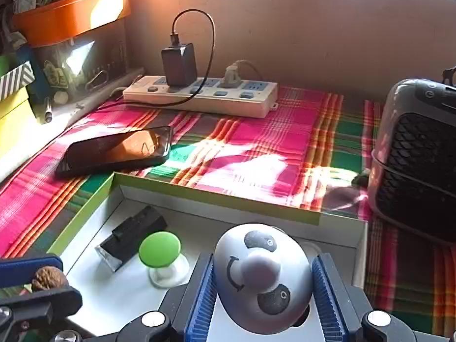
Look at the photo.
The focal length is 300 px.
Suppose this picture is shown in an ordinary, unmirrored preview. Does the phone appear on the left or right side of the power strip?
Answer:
left
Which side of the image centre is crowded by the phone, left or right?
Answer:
left
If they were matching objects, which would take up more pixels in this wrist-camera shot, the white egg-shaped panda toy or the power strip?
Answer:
the white egg-shaped panda toy
